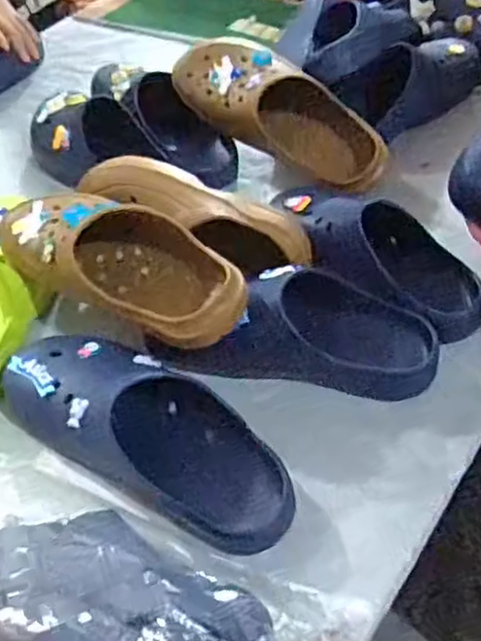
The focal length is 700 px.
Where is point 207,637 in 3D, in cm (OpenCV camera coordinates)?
(-1.9, 18.9, 41.2)

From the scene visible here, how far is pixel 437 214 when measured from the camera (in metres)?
0.810

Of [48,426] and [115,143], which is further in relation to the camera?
[115,143]

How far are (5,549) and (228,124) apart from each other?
53.4cm

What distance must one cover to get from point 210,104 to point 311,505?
1.580 feet

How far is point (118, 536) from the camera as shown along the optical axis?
0.501 metres

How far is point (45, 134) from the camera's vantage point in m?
0.895

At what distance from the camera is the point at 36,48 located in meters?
1.070

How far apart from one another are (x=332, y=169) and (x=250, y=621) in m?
0.551

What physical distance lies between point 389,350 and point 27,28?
78.0cm

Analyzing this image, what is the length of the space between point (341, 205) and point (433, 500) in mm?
303

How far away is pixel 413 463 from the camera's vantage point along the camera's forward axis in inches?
24.82

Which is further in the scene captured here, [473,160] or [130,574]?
[473,160]

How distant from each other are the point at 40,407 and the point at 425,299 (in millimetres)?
380

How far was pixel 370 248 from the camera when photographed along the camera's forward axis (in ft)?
2.271

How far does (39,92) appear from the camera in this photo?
1.055 meters

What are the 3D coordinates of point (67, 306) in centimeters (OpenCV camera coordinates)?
(-18.8, -1.4, 76.2)

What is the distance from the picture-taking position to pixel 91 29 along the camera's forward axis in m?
1.150

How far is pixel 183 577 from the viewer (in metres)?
0.471

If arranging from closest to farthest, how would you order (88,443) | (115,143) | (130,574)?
(130,574), (88,443), (115,143)

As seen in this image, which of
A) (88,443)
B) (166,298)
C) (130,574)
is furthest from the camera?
(166,298)

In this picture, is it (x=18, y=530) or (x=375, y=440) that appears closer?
(x=18, y=530)

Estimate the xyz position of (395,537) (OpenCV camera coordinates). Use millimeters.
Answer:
(133, 186, 592)
